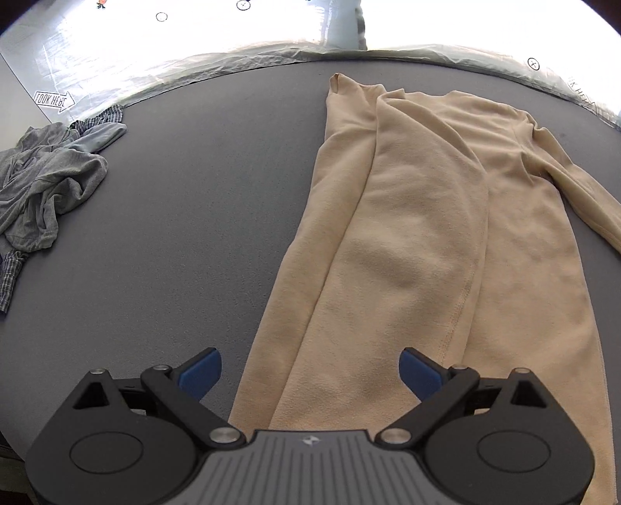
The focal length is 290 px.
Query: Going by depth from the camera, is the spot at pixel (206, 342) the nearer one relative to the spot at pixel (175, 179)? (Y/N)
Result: Y
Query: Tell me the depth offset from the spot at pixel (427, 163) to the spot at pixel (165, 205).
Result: 74 millimetres
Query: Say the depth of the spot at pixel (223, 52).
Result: 460 millimetres
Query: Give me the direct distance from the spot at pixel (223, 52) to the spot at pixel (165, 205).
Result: 451 millimetres
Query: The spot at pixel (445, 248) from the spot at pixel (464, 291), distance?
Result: 33 millimetres
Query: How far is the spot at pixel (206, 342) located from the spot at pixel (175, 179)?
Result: 217 millimetres
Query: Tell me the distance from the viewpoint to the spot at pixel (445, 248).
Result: 186 millimetres
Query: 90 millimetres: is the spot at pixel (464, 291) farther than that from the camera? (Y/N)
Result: Y
